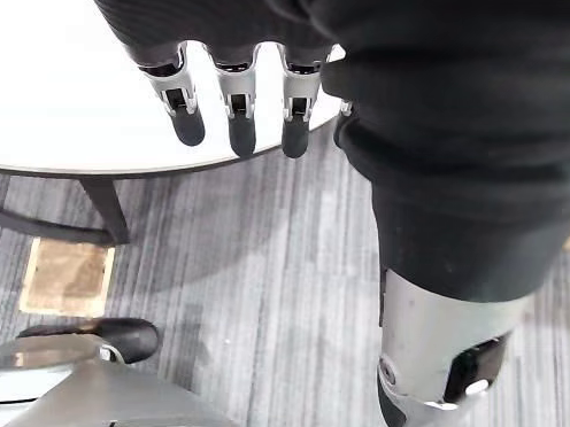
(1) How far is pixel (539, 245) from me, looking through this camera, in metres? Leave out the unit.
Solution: 0.064
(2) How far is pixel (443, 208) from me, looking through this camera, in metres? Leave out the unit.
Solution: 0.063
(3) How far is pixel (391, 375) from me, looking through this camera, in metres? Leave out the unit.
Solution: 0.093
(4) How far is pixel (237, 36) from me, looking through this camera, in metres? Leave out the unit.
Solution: 0.086
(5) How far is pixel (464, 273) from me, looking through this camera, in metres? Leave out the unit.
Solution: 0.070
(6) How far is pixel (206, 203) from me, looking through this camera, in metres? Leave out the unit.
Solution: 0.604
